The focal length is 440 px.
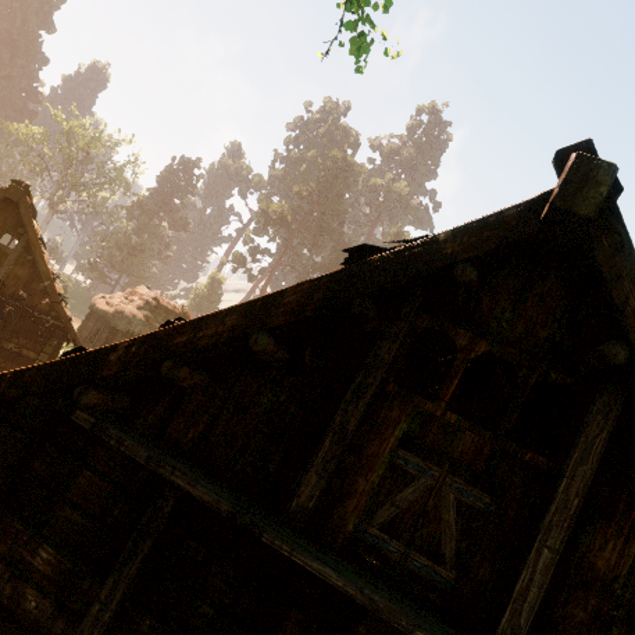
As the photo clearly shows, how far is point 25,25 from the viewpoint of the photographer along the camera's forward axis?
73.4 m

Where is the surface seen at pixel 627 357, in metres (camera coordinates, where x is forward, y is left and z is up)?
(3.41, -2.56, -0.33)

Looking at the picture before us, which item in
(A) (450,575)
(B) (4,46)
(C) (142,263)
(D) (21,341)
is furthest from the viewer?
(B) (4,46)

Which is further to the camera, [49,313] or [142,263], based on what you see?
[142,263]

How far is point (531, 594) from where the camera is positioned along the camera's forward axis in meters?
3.42

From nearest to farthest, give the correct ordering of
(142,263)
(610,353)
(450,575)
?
(610,353), (450,575), (142,263)

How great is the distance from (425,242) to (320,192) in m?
66.3

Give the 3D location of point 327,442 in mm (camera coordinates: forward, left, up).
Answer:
(4213, -111, -1214)

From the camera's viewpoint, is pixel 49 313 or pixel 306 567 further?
pixel 49 313

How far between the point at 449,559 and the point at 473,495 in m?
0.61

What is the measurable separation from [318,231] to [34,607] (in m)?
60.2

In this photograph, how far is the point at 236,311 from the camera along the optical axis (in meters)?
4.38

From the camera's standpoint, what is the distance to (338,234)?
62.5 m

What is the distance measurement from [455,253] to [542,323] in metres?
1.15

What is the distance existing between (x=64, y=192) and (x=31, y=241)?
55.7m

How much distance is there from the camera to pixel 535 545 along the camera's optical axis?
11.5 feet

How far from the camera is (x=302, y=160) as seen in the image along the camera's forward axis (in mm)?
81822

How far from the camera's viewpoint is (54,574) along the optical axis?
4.22 meters

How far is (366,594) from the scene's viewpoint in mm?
3408

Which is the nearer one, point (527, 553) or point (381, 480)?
point (527, 553)

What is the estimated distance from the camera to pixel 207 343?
4.35 metres

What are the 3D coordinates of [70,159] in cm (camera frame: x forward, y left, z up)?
(6737, 3390, 2170)

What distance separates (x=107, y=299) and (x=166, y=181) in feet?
119
